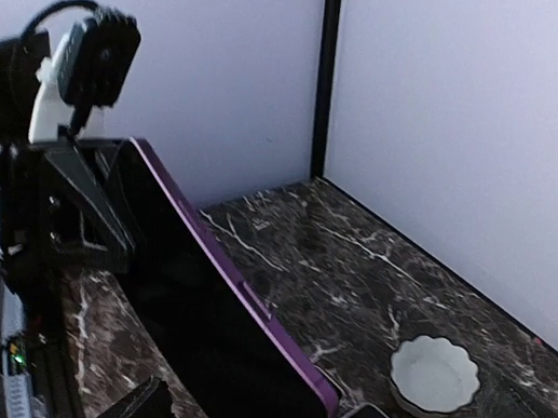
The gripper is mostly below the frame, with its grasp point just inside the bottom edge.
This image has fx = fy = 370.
The distance from the fingertips to the lilac phone case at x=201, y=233 is 7.7 centimeters.
